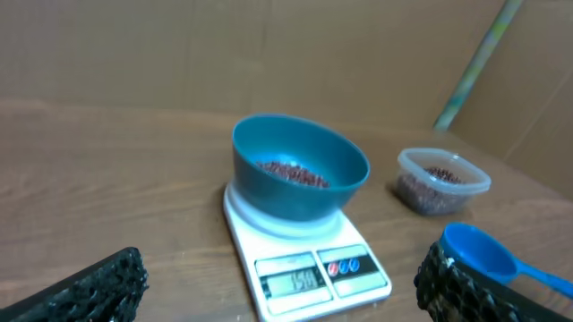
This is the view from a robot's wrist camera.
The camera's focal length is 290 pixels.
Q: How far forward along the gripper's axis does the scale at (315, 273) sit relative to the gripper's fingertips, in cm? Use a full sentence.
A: For the fingertips to be even with the scale at (315, 273), the arm must advance 14.8cm.
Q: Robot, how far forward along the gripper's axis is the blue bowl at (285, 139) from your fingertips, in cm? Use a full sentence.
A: Projected onto the approach axis, the distance from the fingertips to the blue bowl at (285, 139) comes to 32.3cm.
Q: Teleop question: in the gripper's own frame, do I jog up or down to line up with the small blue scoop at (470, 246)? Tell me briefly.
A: You'd move down.
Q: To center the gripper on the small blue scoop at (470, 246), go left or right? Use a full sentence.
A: With respect to the fingers, the small blue scoop at (470, 246) is located on the right.
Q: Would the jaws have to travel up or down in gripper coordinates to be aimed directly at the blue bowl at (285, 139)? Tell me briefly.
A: Move down.
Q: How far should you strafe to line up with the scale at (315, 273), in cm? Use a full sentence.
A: Relative to the jaws, the side-to-side position of the scale at (315, 273) is 2.9cm right.
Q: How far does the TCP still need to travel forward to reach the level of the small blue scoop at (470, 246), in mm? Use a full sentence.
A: Only counting the approach direction, the small blue scoop at (470, 246) is forward of the fingertip plane by 238mm.
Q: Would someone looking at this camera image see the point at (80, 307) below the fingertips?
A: Yes.
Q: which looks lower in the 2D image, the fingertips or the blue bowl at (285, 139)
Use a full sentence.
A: The fingertips are lower in the 2D image.
